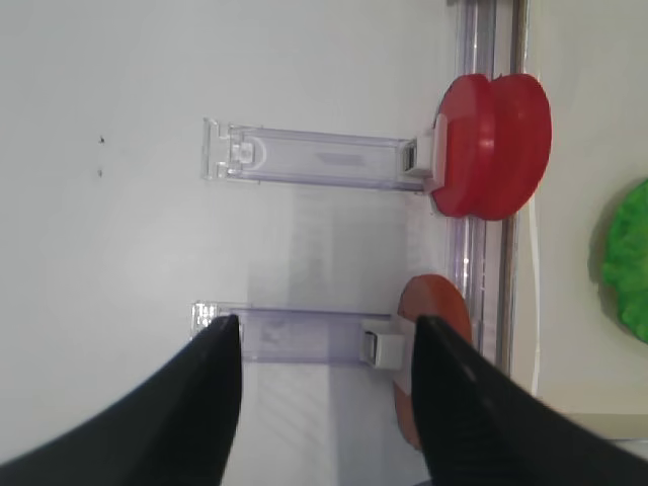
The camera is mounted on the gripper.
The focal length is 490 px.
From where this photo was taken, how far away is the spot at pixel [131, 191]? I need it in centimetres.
31.1
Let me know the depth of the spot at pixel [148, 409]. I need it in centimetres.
7.7
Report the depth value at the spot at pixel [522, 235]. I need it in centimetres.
34.0
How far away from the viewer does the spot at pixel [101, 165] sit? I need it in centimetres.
30.9
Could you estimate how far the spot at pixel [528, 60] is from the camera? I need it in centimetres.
34.3
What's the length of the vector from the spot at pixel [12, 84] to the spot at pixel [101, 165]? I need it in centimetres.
7.2
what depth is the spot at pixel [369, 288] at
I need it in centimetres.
32.7
